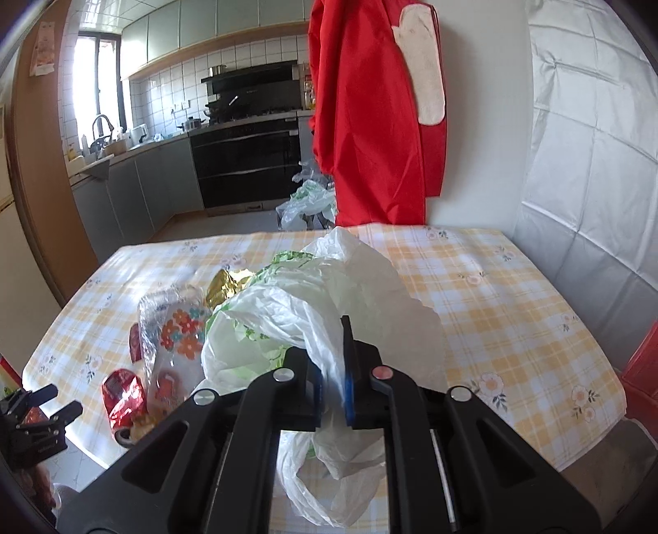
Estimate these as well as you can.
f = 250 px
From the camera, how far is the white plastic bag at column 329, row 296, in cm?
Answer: 12.5 centimetres
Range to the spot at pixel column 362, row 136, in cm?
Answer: 47.6 centimetres
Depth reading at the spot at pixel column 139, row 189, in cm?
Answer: 142.0 centimetres
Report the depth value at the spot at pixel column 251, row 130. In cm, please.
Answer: 164.2 centimetres
